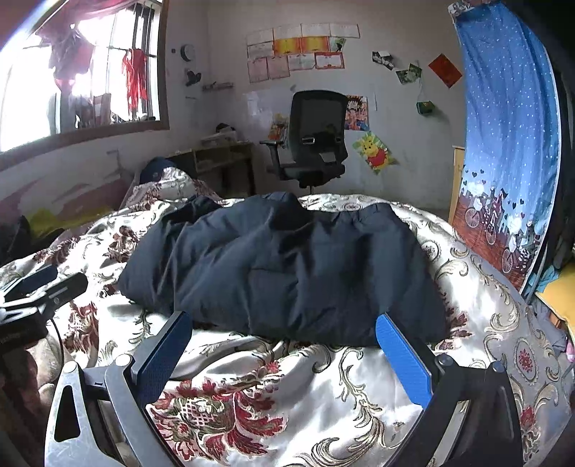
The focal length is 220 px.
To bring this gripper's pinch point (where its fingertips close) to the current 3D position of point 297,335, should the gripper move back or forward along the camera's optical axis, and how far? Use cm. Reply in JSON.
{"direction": "forward", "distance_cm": 13.1}

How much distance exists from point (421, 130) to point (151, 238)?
2.375 m

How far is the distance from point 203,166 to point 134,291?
1148 millimetres

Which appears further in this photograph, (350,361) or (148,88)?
(148,88)

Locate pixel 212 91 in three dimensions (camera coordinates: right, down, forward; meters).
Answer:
(-0.760, -1.665, 1.804)

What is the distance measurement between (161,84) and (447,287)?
1960 millimetres

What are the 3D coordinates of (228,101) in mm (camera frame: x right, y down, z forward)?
(-575, -1531, 1867)

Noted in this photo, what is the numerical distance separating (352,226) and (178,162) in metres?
1.100

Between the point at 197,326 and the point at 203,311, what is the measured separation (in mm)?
55

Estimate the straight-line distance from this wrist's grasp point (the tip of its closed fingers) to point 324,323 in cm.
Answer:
14.0

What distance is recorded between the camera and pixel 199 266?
1.000ft

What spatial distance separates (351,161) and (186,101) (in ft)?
5.410

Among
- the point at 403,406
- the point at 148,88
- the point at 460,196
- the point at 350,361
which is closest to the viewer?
the point at 403,406

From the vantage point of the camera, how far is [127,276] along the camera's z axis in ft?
1.020

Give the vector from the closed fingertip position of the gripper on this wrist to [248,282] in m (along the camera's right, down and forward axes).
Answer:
(-0.047, 0.005, 0.145)

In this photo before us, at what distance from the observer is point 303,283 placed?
0.269m

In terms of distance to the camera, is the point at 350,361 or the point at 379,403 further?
the point at 350,361

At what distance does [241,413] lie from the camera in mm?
180

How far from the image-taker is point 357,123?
70.57 inches

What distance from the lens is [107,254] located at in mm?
448

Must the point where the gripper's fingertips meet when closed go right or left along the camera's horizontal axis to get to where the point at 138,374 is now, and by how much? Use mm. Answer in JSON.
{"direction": "left", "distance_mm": 54}

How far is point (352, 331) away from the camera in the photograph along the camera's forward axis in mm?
245

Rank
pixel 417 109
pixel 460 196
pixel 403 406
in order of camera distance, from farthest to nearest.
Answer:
pixel 417 109, pixel 460 196, pixel 403 406

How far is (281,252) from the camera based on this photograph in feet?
0.964

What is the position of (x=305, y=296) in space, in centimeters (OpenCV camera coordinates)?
(2.5, 5.6, 26.2)

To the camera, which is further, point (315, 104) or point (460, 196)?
point (315, 104)

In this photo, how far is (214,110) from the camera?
1.916 m
